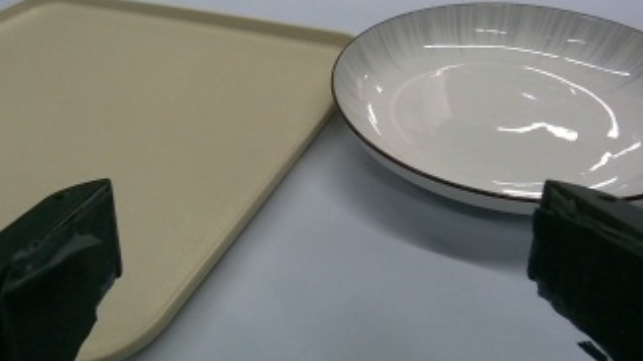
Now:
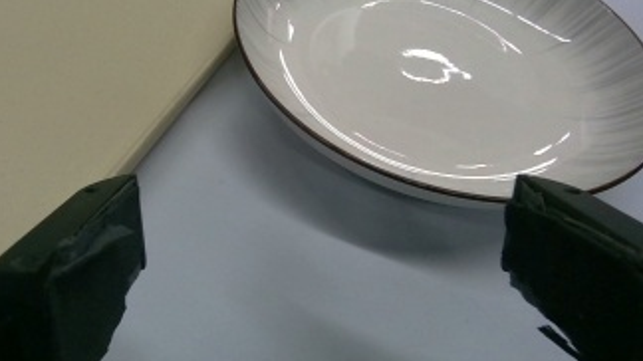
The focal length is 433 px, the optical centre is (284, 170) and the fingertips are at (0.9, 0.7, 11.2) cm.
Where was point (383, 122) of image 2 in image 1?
[462, 157]
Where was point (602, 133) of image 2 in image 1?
out of view
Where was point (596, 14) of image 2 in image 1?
out of view
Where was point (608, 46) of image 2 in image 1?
out of view
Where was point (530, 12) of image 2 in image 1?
[595, 59]
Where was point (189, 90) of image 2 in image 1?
[300, 146]
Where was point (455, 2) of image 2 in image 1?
[521, 60]
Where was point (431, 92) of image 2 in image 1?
[505, 131]
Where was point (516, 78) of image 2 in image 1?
[586, 114]
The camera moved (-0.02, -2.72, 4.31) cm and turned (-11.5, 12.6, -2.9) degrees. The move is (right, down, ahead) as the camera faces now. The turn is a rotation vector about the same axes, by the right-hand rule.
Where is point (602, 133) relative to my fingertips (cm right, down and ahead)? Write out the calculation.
Same point in image 1: out of view, so can't triangulate
Depth ≈ 18.2 cm
Right of the camera = (x - centre x) · depth / focal length = (602 - 284) · 18.2 / 433 = 13.4 cm
Down from the camera = (y - centre y) · depth / focal length = (133 - 170) · 18.2 / 433 = -1.6 cm
Offset = (right, down, depth) - fingertips = (13.4, -1.6, 18.2) - (0.9, 0.7, 11.2) = (12.5, -2.3, 7.0) cm
Would the fingertips close on that exact spot? no
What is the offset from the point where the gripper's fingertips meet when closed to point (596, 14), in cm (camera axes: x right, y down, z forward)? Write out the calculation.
Same point in image 1: out of view, so can't triangulate
Depth ≈ 21.1 cm
Right of the camera ≈ 15.4 cm
Down from the camera ≈ -7.7 cm
Offset = (right, down, depth) - fingertips = (15.4, -7.7, 21.1) - (0.9, 0.7, 11.2) = (14.5, -8.4, 9.9) cm
Would the fingertips close on that exact spot? no
